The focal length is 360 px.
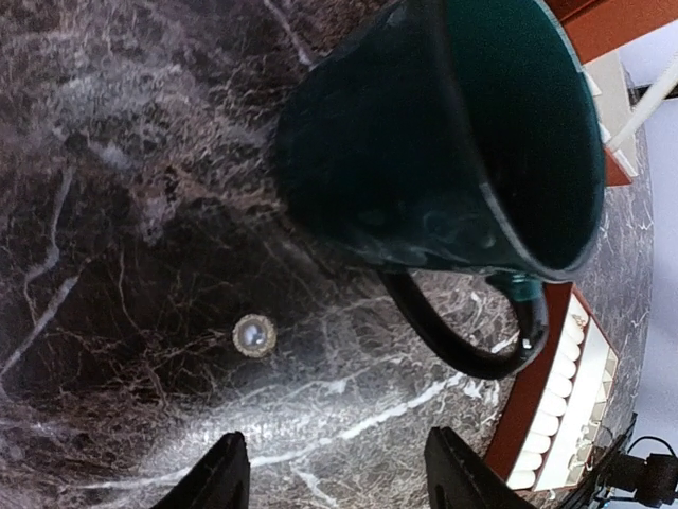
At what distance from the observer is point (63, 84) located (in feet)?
0.290

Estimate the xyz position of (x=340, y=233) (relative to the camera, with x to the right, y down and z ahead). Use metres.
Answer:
(0.003, -0.007, 0.114)

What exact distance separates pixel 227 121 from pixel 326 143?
4.6 cm

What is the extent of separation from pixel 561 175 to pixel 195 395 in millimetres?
148

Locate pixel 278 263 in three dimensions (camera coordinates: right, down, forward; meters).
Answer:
(-0.019, 0.003, 0.130)

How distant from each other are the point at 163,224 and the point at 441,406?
0.161 meters

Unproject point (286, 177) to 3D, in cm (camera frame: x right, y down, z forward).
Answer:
(-1.5, -2.7, 12.3)

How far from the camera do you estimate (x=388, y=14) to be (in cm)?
6.9

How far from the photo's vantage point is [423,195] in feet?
0.235

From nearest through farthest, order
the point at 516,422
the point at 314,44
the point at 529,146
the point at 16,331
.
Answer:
the point at 16,331, the point at 529,146, the point at 314,44, the point at 516,422

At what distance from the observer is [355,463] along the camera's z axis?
15.0cm

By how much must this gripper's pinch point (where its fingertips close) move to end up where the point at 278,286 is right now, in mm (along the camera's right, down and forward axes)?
(-21, -43, 38)

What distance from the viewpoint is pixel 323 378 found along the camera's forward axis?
140mm

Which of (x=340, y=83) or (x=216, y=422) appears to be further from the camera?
(x=216, y=422)

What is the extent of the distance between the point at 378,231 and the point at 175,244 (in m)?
0.065

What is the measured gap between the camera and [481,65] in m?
0.111

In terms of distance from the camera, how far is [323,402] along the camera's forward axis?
141 mm

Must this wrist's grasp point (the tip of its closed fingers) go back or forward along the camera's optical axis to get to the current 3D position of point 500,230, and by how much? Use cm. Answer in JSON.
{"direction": "back", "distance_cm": 3.1}

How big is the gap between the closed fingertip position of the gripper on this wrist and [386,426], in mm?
75

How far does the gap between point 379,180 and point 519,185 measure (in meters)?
0.070

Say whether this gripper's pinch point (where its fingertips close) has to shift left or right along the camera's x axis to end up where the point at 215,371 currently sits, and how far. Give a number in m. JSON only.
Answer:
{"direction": "left", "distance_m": 0.042}

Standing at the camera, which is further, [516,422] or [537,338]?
[516,422]

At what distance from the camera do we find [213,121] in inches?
4.60

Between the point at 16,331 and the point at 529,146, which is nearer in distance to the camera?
the point at 16,331

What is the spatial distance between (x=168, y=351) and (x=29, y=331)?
0.160 feet

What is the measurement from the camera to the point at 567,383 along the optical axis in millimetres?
224

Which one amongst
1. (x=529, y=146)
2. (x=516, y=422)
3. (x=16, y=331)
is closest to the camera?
(x=16, y=331)
